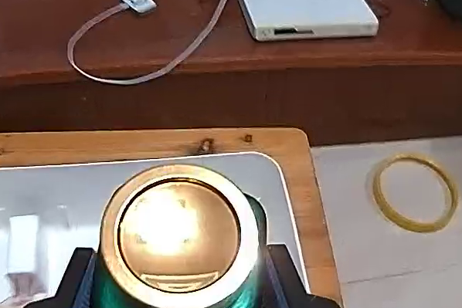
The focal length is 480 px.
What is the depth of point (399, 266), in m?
1.063
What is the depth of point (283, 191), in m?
0.353
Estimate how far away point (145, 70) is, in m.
1.044
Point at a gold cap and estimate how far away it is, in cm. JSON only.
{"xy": [181, 240], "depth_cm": 8.6}
